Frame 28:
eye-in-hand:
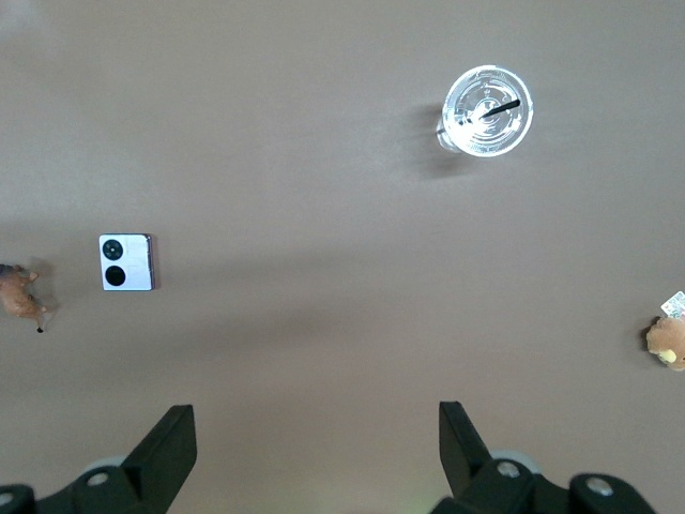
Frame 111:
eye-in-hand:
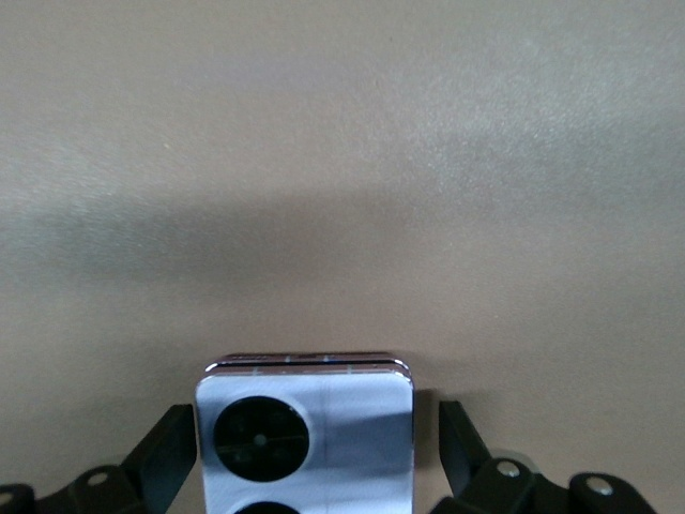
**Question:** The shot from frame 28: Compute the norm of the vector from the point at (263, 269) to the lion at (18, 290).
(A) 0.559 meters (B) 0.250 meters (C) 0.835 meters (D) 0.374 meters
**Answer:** D

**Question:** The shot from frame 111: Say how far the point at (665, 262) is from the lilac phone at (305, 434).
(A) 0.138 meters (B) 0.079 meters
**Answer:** A

